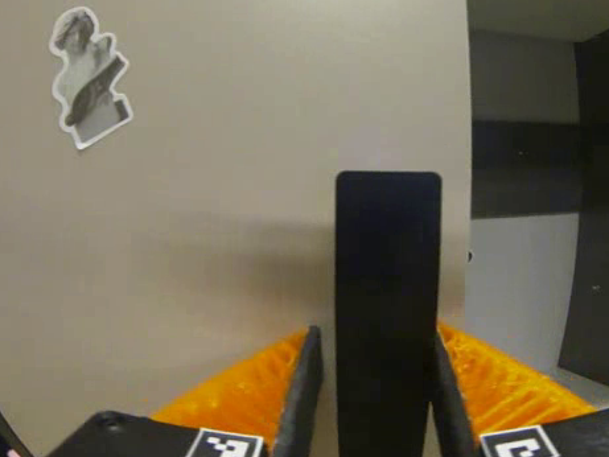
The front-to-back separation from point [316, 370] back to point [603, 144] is 18.5 centimeters.
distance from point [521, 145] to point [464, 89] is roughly 27.6 centimeters
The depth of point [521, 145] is 36.3 centimeters.
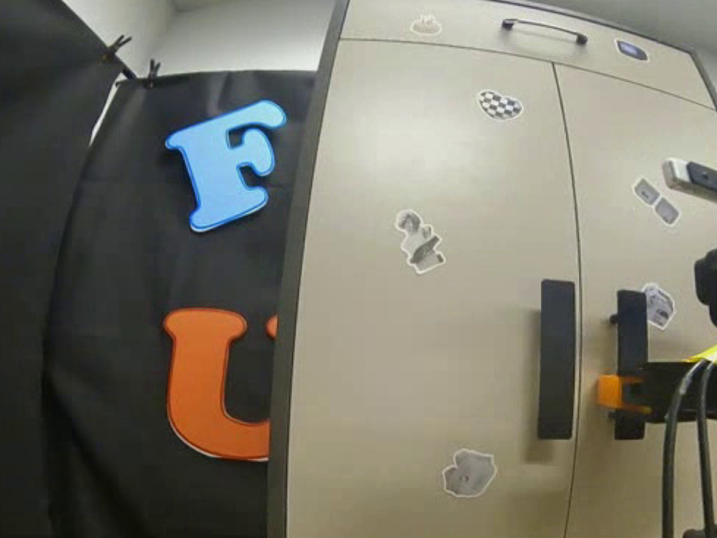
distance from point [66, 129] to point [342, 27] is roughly 58.3 centimeters
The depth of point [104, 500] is 63.2 centimeters.
